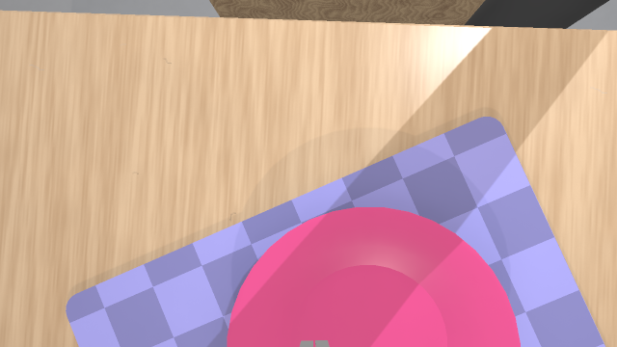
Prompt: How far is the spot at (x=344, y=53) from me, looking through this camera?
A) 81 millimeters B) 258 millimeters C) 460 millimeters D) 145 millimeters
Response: B

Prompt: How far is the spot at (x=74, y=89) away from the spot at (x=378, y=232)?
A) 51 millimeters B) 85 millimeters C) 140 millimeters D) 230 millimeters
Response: D

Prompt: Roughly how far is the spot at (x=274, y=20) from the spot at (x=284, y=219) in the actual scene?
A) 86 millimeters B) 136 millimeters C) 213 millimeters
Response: B

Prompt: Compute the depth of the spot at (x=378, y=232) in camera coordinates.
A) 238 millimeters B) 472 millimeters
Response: A

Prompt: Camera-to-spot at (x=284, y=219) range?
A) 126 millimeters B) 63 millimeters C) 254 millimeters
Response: C

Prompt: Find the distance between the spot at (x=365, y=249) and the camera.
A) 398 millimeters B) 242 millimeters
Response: B

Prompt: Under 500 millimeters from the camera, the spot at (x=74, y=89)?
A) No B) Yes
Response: B

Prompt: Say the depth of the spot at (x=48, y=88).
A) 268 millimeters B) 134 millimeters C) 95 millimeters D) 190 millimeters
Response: A

